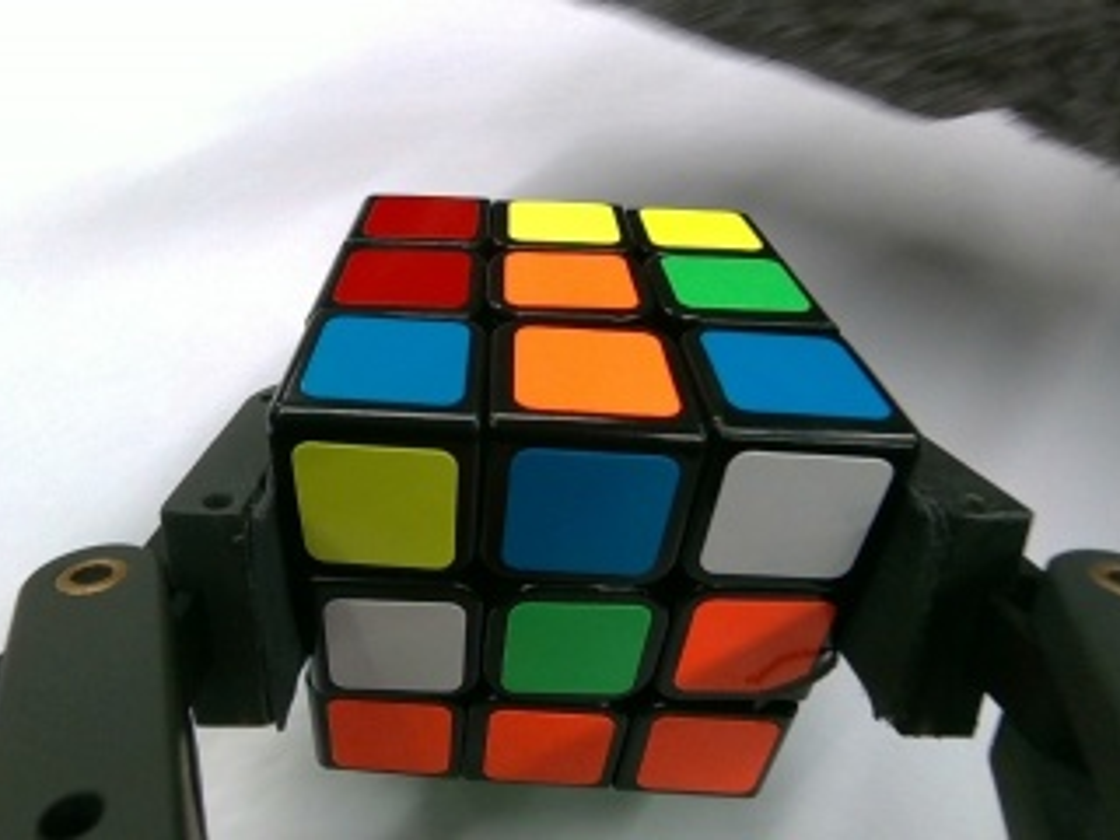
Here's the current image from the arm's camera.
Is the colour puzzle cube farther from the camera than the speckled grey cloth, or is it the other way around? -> The speckled grey cloth.
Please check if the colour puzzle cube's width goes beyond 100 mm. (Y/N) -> N.
